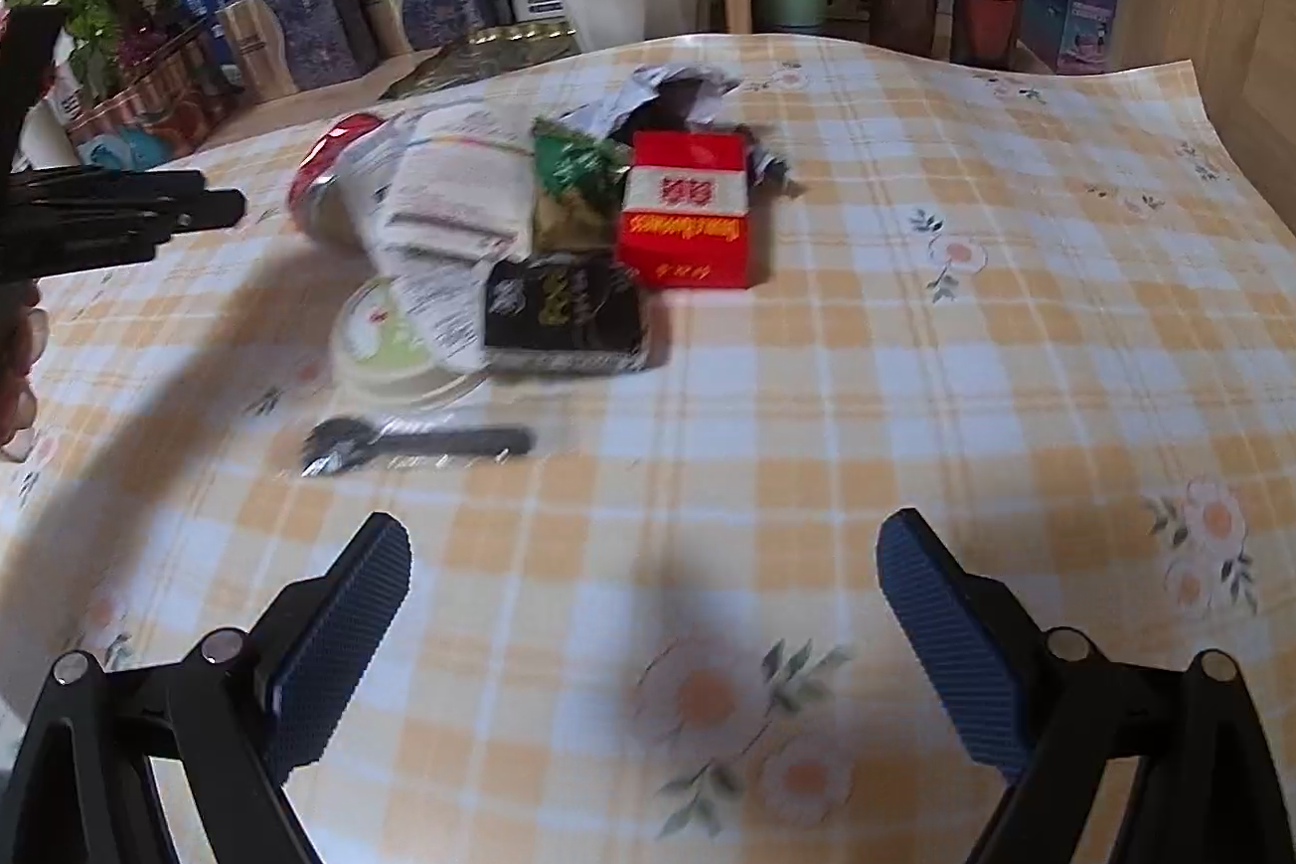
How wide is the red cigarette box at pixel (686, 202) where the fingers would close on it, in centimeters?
about 5.7 centimeters

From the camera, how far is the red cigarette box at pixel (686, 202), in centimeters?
about 27.4 centimeters

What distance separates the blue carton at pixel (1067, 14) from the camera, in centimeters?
about 44.7 centimeters

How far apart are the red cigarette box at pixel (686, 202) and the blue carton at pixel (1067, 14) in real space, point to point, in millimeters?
about 532 millimeters

